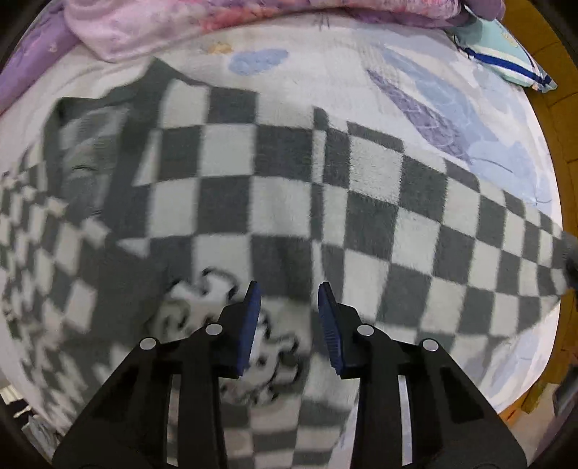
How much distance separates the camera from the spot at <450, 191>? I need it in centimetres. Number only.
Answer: 20.4
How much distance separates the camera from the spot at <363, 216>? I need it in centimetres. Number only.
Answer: 18.0
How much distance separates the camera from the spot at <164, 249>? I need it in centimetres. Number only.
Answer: 16.3
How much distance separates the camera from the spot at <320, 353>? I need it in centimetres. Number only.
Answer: 16.1
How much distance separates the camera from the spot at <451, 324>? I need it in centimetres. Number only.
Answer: 18.2
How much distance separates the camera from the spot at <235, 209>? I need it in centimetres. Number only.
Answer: 16.7
